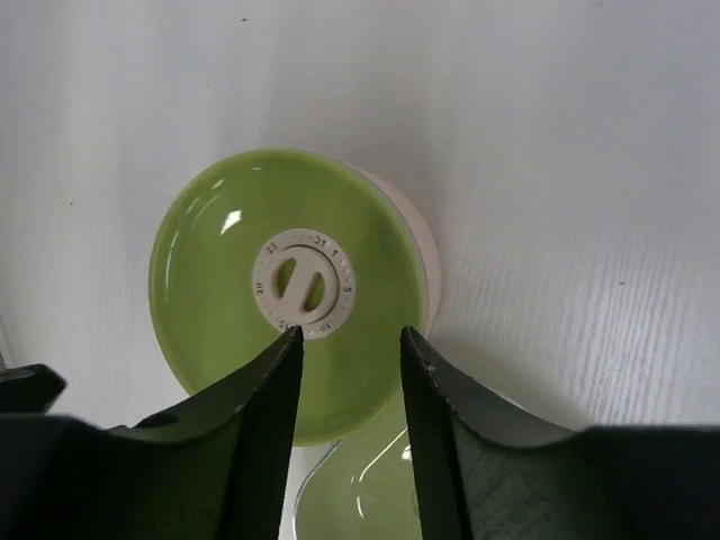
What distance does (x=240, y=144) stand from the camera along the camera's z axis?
0.24m

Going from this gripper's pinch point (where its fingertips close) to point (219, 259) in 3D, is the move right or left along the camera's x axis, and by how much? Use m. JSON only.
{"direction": "left", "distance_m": 0.052}

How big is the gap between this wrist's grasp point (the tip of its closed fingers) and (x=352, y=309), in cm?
1.7

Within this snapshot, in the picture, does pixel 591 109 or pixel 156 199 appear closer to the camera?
pixel 591 109

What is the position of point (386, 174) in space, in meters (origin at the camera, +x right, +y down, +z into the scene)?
(0.013, -0.050, 0.223)

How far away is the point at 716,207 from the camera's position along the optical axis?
0.18 m

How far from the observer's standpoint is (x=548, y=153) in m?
0.20

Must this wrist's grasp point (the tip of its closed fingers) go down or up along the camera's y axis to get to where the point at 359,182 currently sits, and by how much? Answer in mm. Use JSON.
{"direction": "up", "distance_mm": 52}

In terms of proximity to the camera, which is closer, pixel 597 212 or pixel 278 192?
pixel 278 192

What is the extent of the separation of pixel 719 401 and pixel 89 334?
0.36m

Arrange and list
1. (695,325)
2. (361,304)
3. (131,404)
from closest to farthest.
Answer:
(361,304) < (695,325) < (131,404)

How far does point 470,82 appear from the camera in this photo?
0.21m

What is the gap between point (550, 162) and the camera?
0.656 ft

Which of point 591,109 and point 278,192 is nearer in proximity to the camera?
point 278,192

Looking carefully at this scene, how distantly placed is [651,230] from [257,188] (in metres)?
0.17

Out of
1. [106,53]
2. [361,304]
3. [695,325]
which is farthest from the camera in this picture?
[106,53]

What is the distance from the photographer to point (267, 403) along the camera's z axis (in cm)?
8.9

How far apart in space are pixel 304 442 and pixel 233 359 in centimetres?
4.4

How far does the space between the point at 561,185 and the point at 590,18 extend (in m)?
0.07

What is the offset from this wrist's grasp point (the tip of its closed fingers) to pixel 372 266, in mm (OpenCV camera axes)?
(8, -23, 11)

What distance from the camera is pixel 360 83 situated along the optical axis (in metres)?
0.22

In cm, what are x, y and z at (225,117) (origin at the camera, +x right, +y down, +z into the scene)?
(-7.5, -8.7, 24.5)

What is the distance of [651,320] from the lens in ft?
0.64

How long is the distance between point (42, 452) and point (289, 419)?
86 millimetres

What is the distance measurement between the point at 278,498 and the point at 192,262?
0.11 metres

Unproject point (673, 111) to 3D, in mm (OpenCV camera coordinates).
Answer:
(132, -68, 184)

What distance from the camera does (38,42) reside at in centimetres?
27.7
